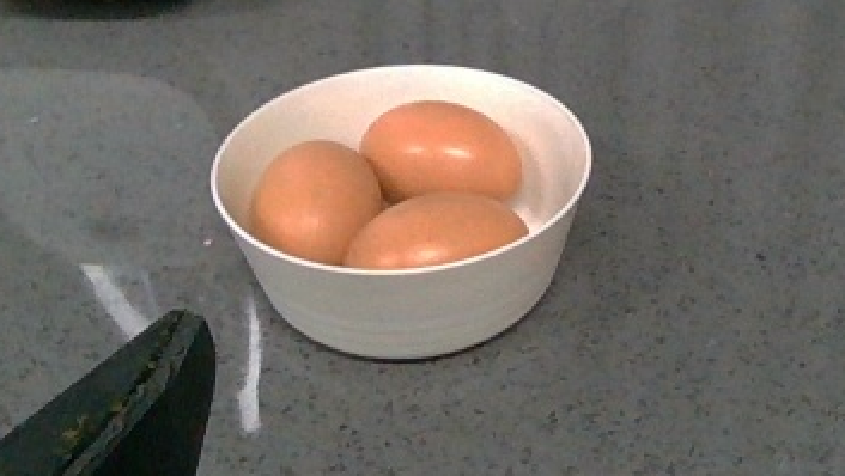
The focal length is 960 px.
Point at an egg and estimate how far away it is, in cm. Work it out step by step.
Location: (432, 230)
Endpoints: (355, 238), (519, 220)
Apparent span = sqrt((519 - 355)^2 + (238 - 220)^2) = 165 px
Real span ≈ 4.8 cm
Distance = focal length * real span / apparent span = 960 * 4.8 / 165 = 27.9 cm
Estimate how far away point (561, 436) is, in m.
0.260
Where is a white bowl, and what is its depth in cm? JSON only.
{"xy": [415, 314], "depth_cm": 26.3}
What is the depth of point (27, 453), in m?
0.076
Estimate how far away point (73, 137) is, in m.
0.401
